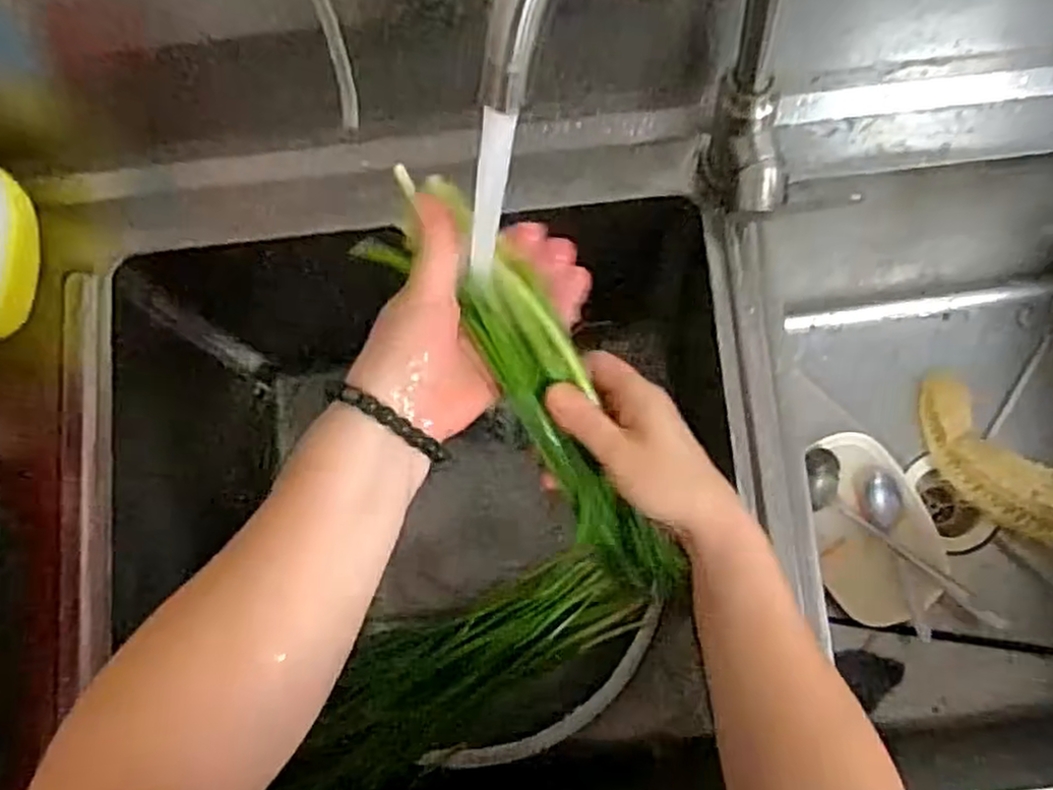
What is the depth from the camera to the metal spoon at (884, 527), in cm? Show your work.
Edges: (873, 468), (925, 639)
Actual span across the line of sight ~ 18.4 cm
Span in the image = sqrt((925 - 873)**2 + (639 - 468)**2) = 179 px
Focal length ~ 740 px
Depth = focal length * actual span / span in the image = 740 * 18.4 / 179 = 76.1 cm
